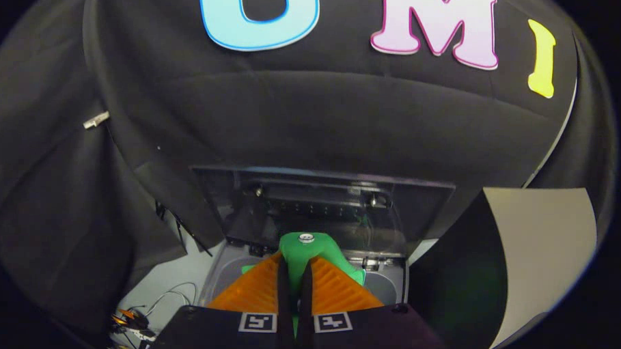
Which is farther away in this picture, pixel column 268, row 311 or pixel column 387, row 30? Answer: In this photo, of pixel column 268, row 311 and pixel column 387, row 30, the more distant one is pixel column 387, row 30.
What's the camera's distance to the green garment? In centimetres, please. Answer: By my estimate, the green garment is 14.1 cm from the camera.
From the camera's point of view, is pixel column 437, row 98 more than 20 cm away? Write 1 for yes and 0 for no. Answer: 1
